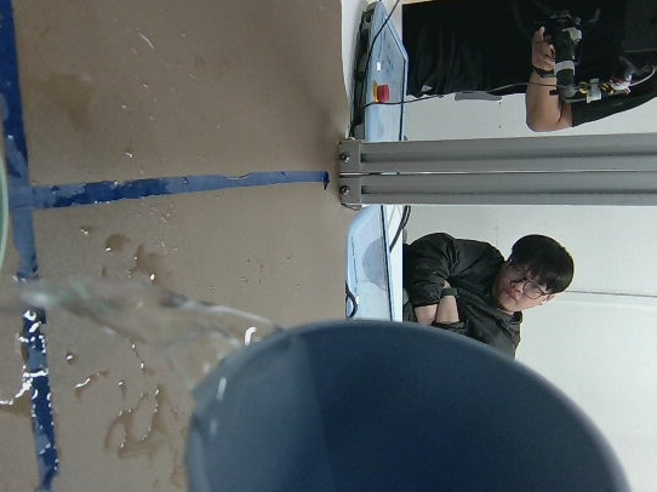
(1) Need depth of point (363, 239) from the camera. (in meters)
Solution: 0.904 m
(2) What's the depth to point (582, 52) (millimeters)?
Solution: 1265 mm
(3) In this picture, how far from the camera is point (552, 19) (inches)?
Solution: 55.0 in
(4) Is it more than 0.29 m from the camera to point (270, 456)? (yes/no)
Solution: no
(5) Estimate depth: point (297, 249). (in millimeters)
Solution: 492 mm
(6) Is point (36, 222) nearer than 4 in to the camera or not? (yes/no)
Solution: no
